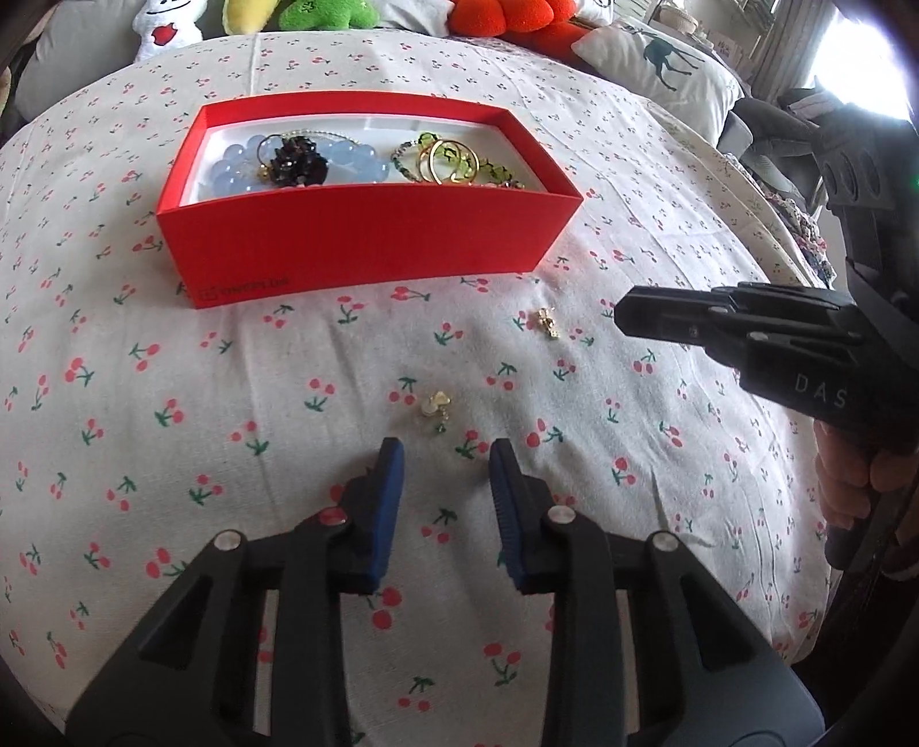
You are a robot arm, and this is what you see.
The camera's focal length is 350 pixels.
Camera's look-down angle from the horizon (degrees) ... 58°
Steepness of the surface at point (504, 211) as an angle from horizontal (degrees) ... 89°
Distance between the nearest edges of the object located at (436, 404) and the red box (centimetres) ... 5.5 cm
